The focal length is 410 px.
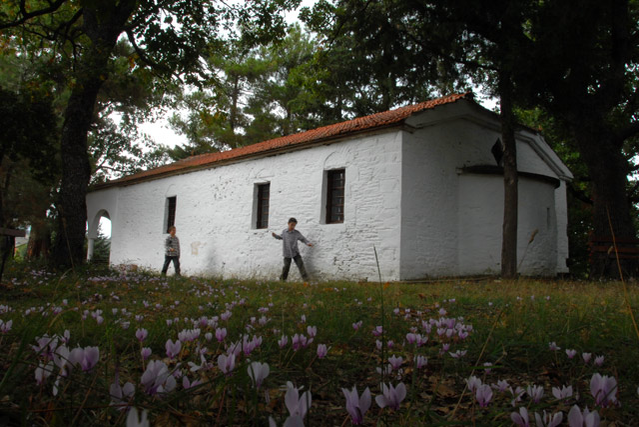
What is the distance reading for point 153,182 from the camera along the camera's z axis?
782 inches

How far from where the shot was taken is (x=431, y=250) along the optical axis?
38.5ft

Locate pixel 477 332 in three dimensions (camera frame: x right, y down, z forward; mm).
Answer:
(1104, 829, 2871)

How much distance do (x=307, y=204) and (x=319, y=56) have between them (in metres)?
4.49

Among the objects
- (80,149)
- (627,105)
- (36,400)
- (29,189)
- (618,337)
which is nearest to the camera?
(36,400)

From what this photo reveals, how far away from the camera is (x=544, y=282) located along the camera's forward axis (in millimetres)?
10047

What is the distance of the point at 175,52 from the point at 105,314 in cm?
511

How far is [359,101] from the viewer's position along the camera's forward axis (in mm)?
23219

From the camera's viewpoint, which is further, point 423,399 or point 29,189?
point 29,189

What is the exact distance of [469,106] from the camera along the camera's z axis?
12.9 meters

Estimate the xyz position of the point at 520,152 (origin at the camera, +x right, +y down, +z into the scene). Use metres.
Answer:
(7.58, -2.29, 15.51)

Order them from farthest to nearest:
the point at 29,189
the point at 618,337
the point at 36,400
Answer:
the point at 29,189 → the point at 618,337 → the point at 36,400

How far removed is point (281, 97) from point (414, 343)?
28.9 m

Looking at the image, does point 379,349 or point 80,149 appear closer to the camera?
point 379,349

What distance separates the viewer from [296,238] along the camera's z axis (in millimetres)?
12414

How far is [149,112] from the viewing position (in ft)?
72.8

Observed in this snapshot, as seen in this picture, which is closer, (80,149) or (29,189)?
(80,149)

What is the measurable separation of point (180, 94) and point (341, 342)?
672 inches

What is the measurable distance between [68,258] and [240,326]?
957 cm

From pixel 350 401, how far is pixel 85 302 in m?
4.51

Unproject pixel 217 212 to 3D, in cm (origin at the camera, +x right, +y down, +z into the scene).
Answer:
(-408, -4, 1642)

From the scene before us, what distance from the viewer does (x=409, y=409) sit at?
1.18m

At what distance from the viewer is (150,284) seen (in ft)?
25.9
